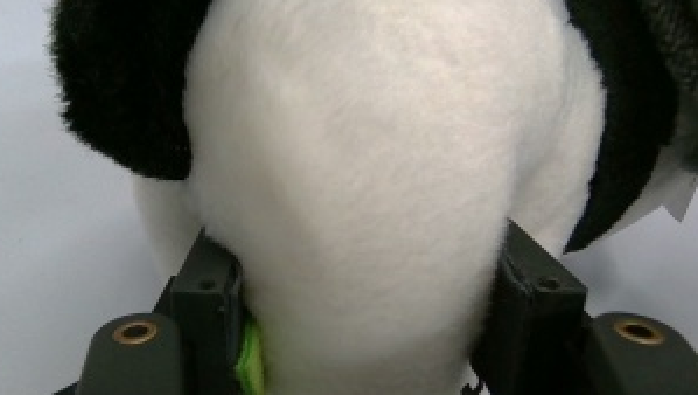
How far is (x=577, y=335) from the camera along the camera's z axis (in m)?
0.077

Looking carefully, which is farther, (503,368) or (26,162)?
(26,162)

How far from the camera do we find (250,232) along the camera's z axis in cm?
8.3

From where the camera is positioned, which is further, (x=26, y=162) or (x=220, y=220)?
(x=26, y=162)

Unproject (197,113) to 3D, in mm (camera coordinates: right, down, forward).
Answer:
(-25, -14, 84)

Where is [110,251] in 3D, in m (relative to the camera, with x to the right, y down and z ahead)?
(-0.080, 0.018, 0.164)

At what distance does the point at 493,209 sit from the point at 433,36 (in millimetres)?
29

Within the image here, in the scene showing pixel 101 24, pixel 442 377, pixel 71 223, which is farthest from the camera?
pixel 71 223

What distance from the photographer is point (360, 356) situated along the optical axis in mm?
85

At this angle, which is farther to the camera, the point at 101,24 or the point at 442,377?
the point at 442,377

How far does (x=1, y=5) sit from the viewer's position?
0.203 m

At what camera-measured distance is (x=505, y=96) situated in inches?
3.27

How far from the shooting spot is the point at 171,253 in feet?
0.394

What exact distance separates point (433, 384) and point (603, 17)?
8.9 cm

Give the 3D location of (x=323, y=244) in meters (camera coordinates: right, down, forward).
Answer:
(-0.004, 0.007, 0.078)

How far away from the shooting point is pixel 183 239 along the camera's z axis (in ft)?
0.369

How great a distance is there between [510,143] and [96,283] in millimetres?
134

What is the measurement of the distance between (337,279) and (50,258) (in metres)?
0.120

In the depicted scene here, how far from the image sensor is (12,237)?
15.3 centimetres

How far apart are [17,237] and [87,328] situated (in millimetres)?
38

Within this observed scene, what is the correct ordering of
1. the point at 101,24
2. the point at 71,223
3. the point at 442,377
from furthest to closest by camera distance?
the point at 71,223 > the point at 442,377 > the point at 101,24

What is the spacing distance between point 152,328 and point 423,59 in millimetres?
56

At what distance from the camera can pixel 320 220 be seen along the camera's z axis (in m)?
0.077
